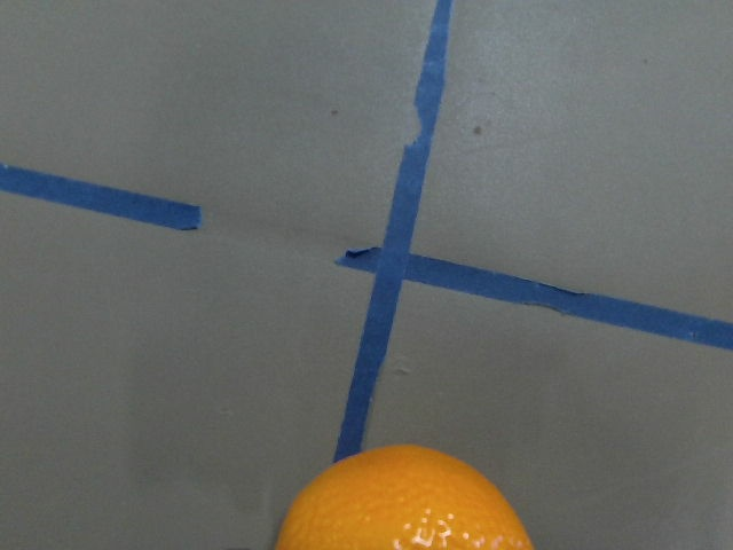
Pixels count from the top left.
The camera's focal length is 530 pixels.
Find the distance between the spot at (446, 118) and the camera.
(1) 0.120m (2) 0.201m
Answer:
(2)
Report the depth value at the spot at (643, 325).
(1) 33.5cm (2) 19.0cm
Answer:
(2)
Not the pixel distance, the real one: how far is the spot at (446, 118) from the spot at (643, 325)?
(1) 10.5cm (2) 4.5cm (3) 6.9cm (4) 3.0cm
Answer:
(1)
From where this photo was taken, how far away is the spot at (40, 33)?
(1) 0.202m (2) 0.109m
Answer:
(1)
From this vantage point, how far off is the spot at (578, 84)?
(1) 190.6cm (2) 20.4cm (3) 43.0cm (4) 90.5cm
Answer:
(2)
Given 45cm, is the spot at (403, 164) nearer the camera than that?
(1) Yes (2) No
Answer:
(1)
